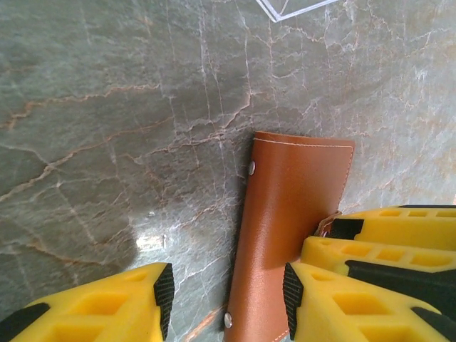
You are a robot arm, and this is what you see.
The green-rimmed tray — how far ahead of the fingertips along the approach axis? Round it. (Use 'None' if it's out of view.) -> None
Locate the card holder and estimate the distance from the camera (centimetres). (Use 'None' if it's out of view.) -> (292, 206), 13 cm
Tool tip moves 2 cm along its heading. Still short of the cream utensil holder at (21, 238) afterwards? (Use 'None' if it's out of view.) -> None
